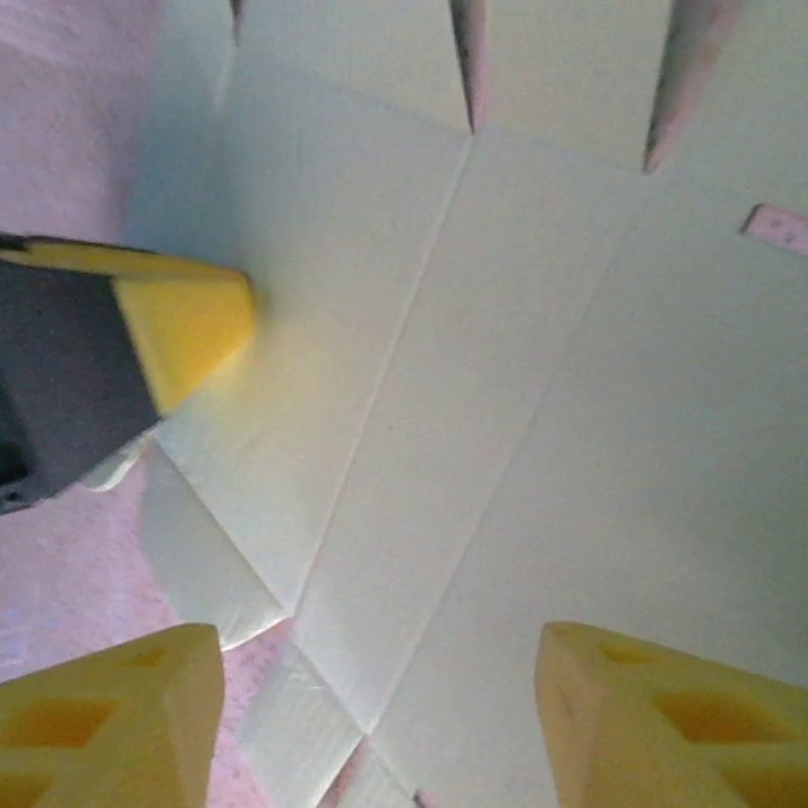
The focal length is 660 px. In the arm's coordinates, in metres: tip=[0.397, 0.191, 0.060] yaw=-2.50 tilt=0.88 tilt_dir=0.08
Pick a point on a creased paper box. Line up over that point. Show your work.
Creased paper box: at (536, 388)
Spot straight below the gripper: (565, 580)
Offset right in the picture ≈ -0.006 m
Offset up in the picture ≈ 0.038 m
Picture right, in the arm's axes = (cos(yaw), sin(yaw)) = (cos(-2.50), sin(-2.50)) = (-0.801, -0.598)
Picture up, in the arm's axes = (-sin(yaw), cos(yaw)) = (0.598, -0.801)
Move = offset right × picture right + offset up × picture up = -0.006 × (-0.801, -0.598) + 0.038 × (0.598, -0.801) = (0.028, -0.027) m
Target = tip + move = (0.397, 0.191) + (0.028, -0.027) = (0.425, 0.164) m
Distance to move = √(0.028² + (-0.027)²) = 0.039 m
Lined up before moving (within 0.02 m)? 0.039 ≥ 0.02, so no
